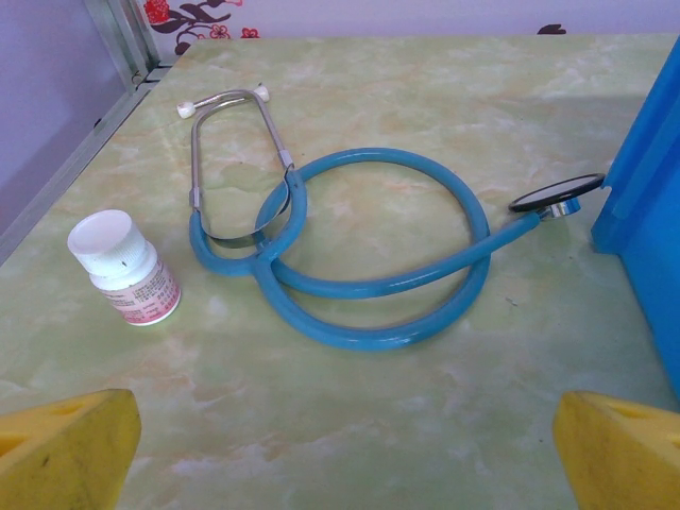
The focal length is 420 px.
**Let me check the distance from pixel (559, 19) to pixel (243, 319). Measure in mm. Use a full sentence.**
Pixel (559, 19) and pixel (243, 319) sit about 386 mm from each other.

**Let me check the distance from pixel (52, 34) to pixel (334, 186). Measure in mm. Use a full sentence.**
Pixel (52, 34) and pixel (334, 186) sit about 290 mm from each other.

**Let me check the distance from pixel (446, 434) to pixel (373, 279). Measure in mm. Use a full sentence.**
Pixel (446, 434) and pixel (373, 279) sit about 77 mm from each other.

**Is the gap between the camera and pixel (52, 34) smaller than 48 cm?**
Yes.

